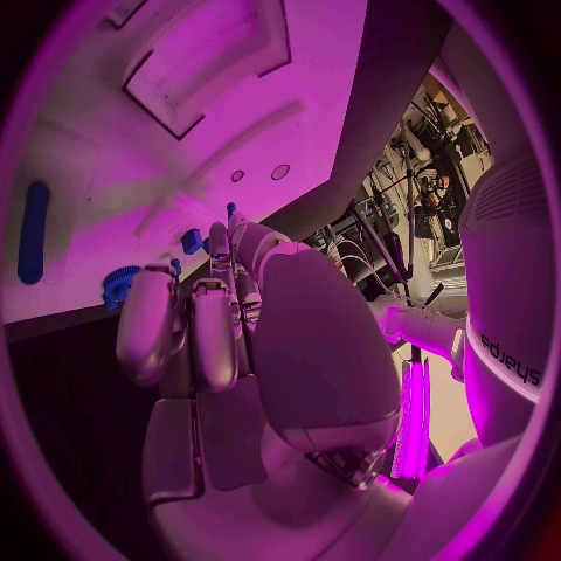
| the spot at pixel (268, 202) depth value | 22 cm |
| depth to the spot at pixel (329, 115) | 11 cm |
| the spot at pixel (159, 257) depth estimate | 18 cm |
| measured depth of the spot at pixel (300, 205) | 30 cm |
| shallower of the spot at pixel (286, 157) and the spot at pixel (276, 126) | the spot at pixel (276, 126) |
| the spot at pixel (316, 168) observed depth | 20 cm |
